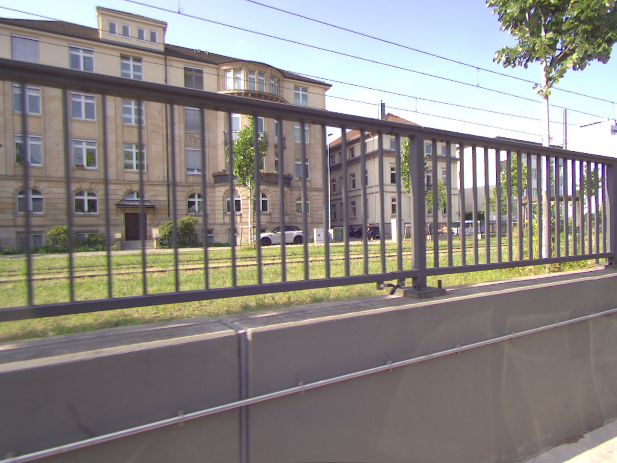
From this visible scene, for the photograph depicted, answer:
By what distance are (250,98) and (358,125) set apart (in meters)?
0.62

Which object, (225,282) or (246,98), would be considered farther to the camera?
(225,282)

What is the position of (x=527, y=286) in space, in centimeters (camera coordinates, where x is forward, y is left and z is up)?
(254, -152, -36)

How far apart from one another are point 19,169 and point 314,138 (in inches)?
48.7

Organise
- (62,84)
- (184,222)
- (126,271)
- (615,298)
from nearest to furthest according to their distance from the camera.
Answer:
(62,84) < (615,298) < (126,271) < (184,222)

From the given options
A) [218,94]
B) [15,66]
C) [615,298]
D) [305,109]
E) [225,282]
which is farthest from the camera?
[225,282]

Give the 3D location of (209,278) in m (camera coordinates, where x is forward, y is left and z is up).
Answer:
(5.77, 1.46, -0.67)

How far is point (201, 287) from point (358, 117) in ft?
10.9

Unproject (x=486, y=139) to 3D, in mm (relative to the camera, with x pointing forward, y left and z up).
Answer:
(2567, -1242, 618)

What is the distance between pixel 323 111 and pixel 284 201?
120 feet

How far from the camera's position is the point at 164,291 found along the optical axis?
4.54m

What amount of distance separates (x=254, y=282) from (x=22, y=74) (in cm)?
391

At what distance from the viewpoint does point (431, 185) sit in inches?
94.4

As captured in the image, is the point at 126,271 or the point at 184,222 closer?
the point at 126,271

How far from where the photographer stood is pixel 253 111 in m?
1.86

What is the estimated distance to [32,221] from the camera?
30378 millimetres

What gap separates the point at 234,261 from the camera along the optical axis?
9952 mm

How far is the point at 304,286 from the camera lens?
15.3 feet

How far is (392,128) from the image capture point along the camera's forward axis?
7.31 ft

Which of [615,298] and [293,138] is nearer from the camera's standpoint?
[293,138]

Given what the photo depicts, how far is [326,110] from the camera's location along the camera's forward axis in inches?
77.6

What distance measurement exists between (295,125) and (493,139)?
1.49 metres

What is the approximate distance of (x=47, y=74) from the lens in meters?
1.44
